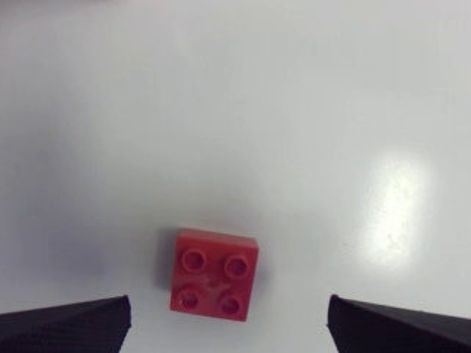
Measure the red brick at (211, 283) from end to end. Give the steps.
Actual size ≈ 3.3 cm
Edges: (206, 315), (219, 234)
Apparent size = √((219 - 206)² + (315 - 234)²) = 82 px
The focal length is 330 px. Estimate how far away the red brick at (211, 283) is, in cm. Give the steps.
Depth = focal length × actual size / apparent size = 330 × 3.3 / 82 = 13.3 cm
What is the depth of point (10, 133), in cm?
13.6
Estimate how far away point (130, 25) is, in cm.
13.0
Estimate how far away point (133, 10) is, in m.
0.129
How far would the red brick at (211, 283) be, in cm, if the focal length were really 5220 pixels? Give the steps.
Depth = focal length × actual size / apparent size = 5220 × 3.3 / 82 = 210.1 cm
